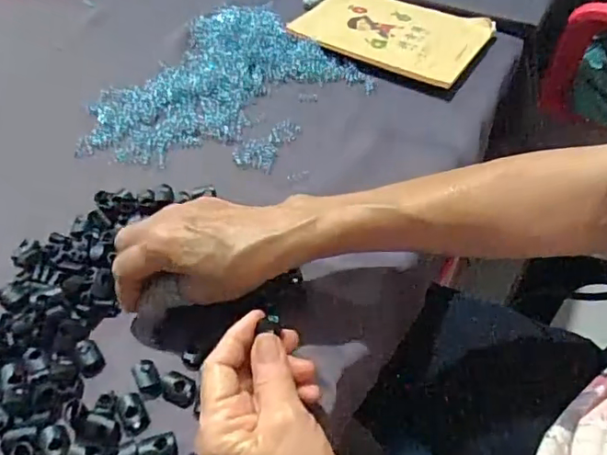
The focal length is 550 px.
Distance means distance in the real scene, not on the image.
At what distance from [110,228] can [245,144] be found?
0.138 meters

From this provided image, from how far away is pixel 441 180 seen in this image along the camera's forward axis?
36.3 cm

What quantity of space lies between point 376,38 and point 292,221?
349 mm

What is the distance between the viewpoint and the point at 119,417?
0.361 m

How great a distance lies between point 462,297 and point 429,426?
0.375ft

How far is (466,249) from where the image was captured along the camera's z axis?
14.18 inches

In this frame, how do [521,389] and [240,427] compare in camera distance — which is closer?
[240,427]

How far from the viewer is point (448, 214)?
1.131 feet

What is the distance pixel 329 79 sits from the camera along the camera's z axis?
58.2cm

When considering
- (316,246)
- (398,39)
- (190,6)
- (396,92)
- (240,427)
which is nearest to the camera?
(240,427)

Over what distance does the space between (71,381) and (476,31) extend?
53.1cm

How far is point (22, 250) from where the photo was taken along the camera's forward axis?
44.9 cm

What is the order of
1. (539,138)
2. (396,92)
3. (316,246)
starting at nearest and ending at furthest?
(316,246) → (396,92) → (539,138)

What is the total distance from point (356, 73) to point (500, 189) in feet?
0.934

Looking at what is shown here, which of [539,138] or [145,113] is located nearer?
[145,113]

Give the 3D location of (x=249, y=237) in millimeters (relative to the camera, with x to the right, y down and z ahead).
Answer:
(-31, 5, 346)

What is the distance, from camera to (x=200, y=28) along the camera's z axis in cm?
63.9

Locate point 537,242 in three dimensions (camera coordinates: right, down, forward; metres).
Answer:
(0.154, 0.009, 0.349)

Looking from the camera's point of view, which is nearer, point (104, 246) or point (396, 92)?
point (104, 246)

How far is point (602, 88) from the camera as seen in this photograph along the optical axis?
77.2cm

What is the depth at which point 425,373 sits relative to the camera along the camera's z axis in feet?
1.640

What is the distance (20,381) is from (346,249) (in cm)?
21.9

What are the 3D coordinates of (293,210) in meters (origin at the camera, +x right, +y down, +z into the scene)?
(-0.005, -0.012, 0.356)
